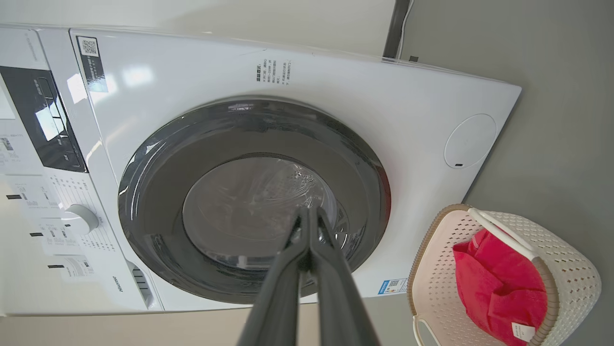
**the spot at [509, 134] further than 23 cm from cam
(yes/no)**
yes

**At what distance from the camera does the spot at [182, 78] appear?**
30.9 cm

**Compute the depth of the spot at [469, 120] in camera coordinates.**
38.8 cm

**For my depth test, please say which of the spot at [153, 80] and the spot at [423, 108] is the farther object.**
the spot at [423, 108]

**I'm checking: the spot at [118, 119] further than 20 cm from the camera? (yes/no)**
yes

**How far does the camera sit from the spot at [309, 60]?**
31.9 cm

